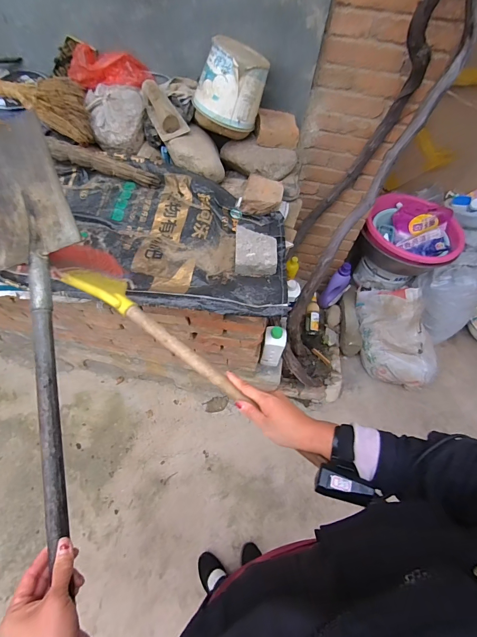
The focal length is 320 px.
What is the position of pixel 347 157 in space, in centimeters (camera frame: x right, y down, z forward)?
(41.5, -61.1, 120.8)

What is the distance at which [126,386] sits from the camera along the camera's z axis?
1591mm

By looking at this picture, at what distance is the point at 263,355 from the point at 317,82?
97.0 cm

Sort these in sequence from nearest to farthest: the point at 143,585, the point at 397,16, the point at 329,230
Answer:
the point at 397,16 < the point at 143,585 < the point at 329,230

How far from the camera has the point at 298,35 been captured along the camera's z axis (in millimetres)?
914

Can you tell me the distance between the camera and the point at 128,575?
3.894ft

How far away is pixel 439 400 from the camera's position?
185.5 centimetres

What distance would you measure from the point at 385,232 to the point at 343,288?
35.5cm

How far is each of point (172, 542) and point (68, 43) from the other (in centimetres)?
179.9

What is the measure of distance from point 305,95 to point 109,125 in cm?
63.0

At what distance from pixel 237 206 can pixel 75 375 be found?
45.63 inches

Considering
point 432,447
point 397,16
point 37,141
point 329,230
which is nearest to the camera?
point 432,447

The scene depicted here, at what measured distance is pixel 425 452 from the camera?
0.387m

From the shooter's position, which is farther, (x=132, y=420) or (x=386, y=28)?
(x=132, y=420)

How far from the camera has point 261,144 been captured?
40.35 inches

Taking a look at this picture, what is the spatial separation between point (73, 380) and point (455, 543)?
1644mm

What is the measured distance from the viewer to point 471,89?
1435 mm

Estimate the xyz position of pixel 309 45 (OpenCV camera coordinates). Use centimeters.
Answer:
(20.8, -79.9, 92.9)

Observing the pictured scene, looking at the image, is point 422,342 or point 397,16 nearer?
point 397,16

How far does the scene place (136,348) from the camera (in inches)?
52.17

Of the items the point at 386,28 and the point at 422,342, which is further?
the point at 422,342

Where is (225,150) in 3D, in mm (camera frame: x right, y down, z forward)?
(-44, -556, 1049)

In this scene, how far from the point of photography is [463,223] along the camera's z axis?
6.035 ft
